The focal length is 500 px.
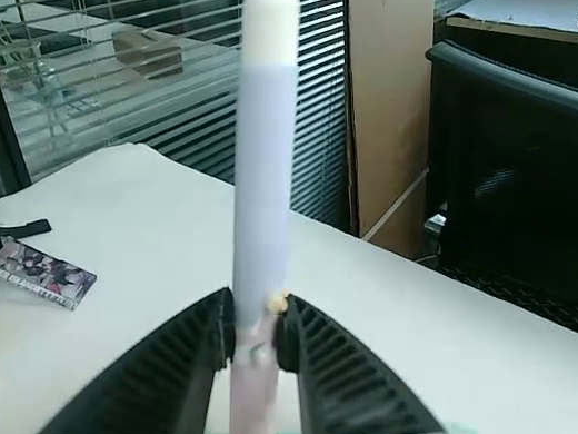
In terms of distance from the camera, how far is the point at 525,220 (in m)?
0.585

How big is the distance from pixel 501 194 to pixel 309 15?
0.632 metres

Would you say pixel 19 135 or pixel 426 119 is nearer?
pixel 19 135

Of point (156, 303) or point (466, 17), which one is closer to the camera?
point (156, 303)

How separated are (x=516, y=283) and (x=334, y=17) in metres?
0.724

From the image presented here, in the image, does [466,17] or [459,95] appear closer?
[459,95]

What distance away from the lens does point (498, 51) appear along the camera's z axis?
4.499 feet

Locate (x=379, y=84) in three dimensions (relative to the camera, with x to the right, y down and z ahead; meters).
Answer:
(0.201, -0.296, 1.128)

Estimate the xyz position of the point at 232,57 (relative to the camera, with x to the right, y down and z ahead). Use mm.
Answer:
(-103, -292, 922)

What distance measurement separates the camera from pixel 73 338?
1.474ft

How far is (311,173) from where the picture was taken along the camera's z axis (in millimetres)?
1237

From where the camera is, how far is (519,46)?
52.76 inches

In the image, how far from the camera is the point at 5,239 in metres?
0.499

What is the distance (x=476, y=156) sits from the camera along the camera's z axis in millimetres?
570

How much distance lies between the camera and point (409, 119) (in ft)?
4.242

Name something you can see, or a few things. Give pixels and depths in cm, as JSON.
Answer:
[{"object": "card", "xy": [37, 272], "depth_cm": 49.0}, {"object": "pen", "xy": [265, 138], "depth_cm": 11.8}]

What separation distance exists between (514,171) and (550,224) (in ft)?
0.251

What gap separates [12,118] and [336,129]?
2.545ft
